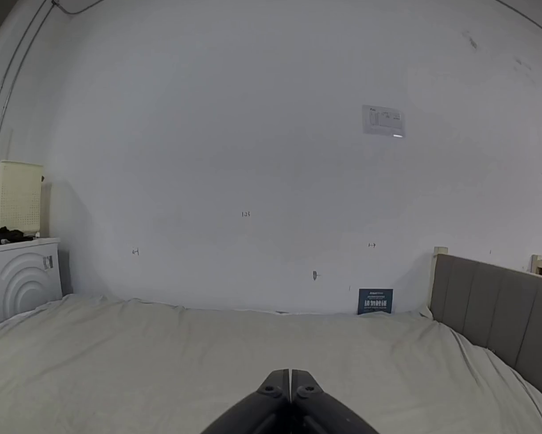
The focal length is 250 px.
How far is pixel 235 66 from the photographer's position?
125.1cm

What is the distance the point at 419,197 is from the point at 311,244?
0.60 m

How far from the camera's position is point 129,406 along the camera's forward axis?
1.288ft

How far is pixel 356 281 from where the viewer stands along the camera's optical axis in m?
1.13

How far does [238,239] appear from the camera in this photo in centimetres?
121.0

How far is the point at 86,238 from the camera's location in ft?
4.41

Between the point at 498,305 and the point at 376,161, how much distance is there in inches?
33.23

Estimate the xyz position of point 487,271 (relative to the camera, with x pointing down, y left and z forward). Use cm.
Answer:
(15.0, -71.8, 61.4)

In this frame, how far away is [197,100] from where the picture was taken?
1271mm

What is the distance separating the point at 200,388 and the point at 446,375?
653mm

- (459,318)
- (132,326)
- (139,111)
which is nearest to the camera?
(459,318)

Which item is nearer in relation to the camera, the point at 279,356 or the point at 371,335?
the point at 279,356

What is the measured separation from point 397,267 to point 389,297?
155 mm

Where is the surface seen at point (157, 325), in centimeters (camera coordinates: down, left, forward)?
(40.7, 46.0, 86.9)

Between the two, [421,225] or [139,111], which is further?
[139,111]

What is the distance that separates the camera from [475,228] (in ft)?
3.51

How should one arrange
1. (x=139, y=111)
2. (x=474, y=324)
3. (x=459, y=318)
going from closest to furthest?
(x=474, y=324) < (x=459, y=318) < (x=139, y=111)

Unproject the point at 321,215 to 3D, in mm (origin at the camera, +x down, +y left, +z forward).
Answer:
(-11, -235, 1171)

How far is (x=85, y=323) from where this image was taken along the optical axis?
2.617 feet

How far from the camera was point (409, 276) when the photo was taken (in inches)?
43.40

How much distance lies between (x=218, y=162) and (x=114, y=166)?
684 millimetres

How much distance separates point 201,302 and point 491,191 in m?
1.73
